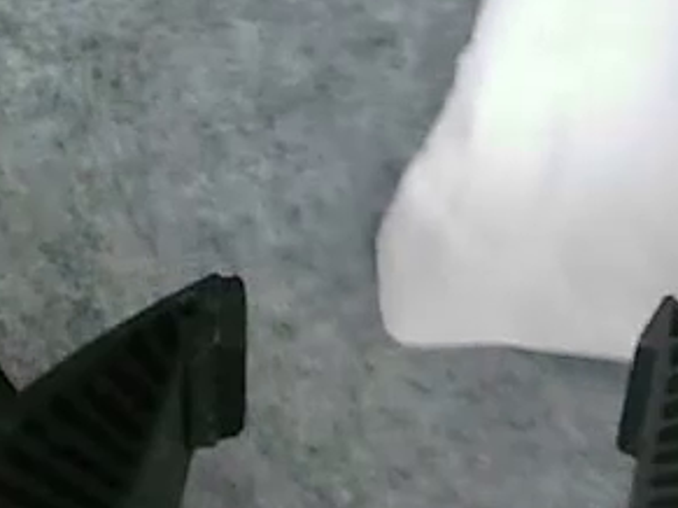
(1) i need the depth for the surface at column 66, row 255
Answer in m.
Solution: Close to 0.165 metres.
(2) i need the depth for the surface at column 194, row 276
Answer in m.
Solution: Close to 0.167 metres.
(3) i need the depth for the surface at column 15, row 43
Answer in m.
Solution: Close to 0.144 metres.
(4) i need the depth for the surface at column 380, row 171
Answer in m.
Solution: Close to 0.153 metres.
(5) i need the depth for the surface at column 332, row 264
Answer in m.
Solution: Close to 0.163 metres.
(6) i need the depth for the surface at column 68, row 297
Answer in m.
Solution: Close to 0.169 metres.
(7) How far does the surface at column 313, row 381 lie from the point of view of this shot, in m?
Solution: I'd say 0.177 metres.
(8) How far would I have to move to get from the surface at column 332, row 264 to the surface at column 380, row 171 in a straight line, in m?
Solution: approx 0.018 metres
